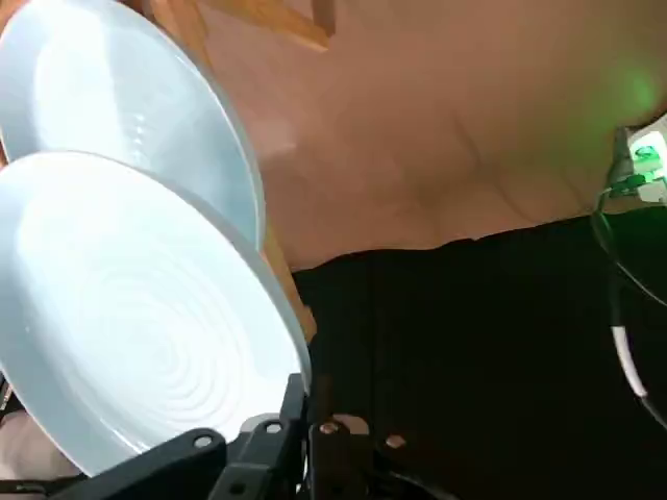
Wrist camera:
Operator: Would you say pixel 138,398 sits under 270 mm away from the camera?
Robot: yes
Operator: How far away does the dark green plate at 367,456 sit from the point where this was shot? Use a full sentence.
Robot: I can't find the dark green plate in this picture.
